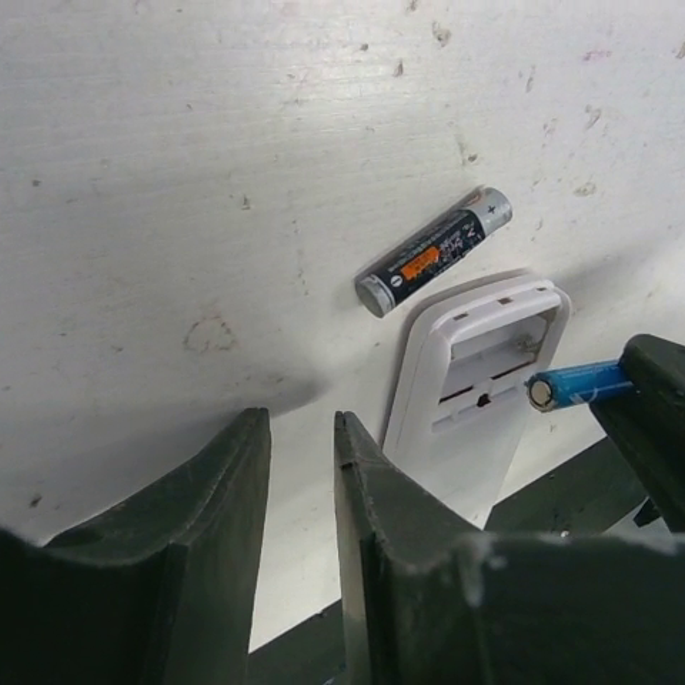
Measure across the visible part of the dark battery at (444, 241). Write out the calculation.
Physical size ~ 4.3 cm
Opposite edges: (363, 303), (504, 197)
Size in the image = sqrt((504 - 363)**2 + (303 - 197)**2) = 176 px
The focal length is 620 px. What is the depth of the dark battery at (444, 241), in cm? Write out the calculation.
Distance = focal length * physical size / size in the image = 620 * 4.3 / 176 = 15.1 cm
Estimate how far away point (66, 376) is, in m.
0.11
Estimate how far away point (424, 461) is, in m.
0.18
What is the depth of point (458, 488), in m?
0.20
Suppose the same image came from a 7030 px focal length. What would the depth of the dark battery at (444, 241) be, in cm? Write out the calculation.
Distance = focal length * physical size / size in the image = 7030 * 4.3 / 176 = 171.8 cm
